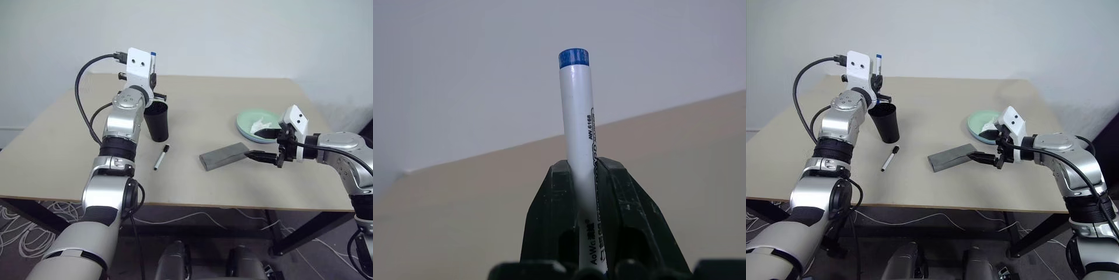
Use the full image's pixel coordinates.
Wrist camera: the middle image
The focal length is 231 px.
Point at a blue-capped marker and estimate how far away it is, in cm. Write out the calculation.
Position in the image: (578, 128)
Endpoints: (567, 162), (597, 159)
Span in the image = sqrt((597 - 567)**2 + (162 - 159)**2) = 30 px
Real span ~ 1.2 cm
Distance from the camera = focal length * real span / span in the image = 231 * 1.2 / 30 = 9.2 cm
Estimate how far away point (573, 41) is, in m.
0.525
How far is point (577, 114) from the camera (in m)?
0.092
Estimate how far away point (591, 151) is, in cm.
9.1
